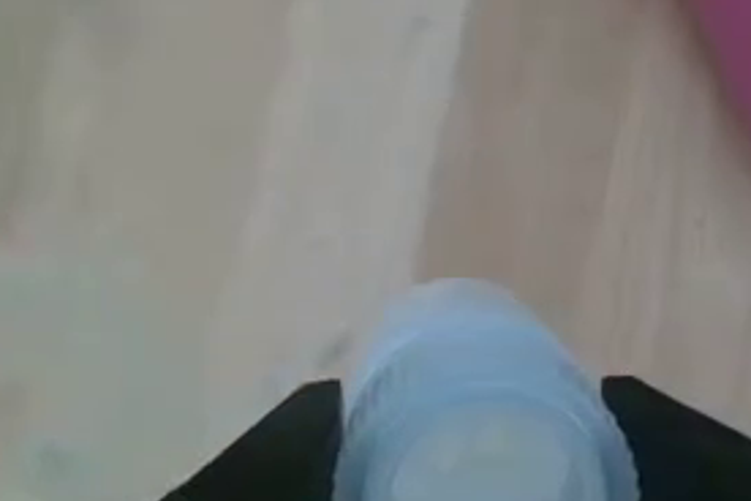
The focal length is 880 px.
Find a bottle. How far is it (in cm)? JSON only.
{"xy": [482, 469], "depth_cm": 8.4}
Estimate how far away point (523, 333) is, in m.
0.09
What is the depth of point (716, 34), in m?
0.22
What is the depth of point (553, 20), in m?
0.24
